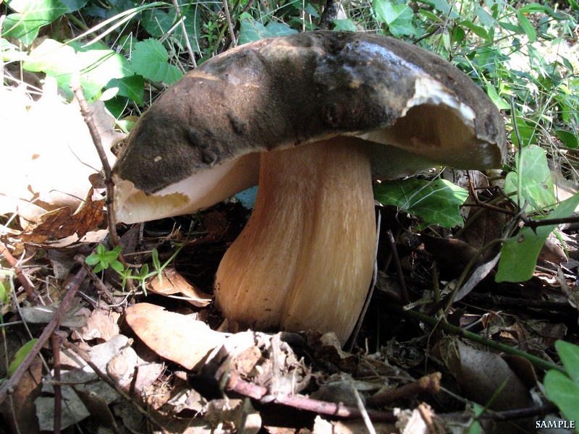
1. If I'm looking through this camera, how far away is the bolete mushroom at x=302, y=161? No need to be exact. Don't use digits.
twenty centimetres
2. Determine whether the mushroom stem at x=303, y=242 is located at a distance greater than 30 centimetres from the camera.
no
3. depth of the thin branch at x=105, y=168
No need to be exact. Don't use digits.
seventeen centimetres
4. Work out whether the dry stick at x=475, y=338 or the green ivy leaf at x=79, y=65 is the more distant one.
the green ivy leaf
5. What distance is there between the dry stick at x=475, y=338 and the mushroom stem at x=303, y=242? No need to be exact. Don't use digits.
seven centimetres
